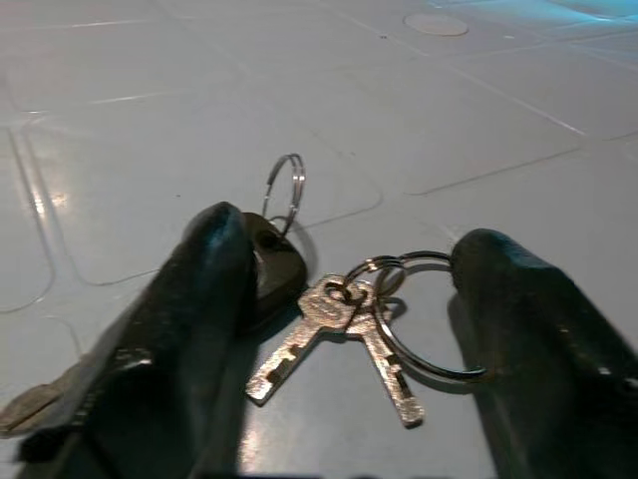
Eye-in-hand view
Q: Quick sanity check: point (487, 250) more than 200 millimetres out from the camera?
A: no
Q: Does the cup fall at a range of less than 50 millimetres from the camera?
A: No cup in view, so I can't say.
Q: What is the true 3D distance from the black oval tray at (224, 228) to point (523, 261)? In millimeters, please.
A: I don't see the black oval tray anywhere in the frame.
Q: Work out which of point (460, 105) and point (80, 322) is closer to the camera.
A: Point (80, 322).
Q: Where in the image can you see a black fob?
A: (271, 272)
